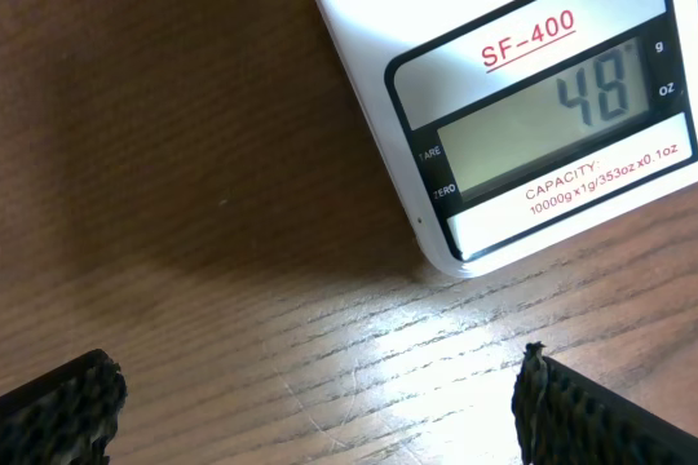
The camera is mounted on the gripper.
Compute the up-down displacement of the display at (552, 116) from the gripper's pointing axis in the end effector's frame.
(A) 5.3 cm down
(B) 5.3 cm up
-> (B)
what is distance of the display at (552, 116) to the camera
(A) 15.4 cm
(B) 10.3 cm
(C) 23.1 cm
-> (B)
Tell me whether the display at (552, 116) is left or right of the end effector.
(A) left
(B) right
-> (B)
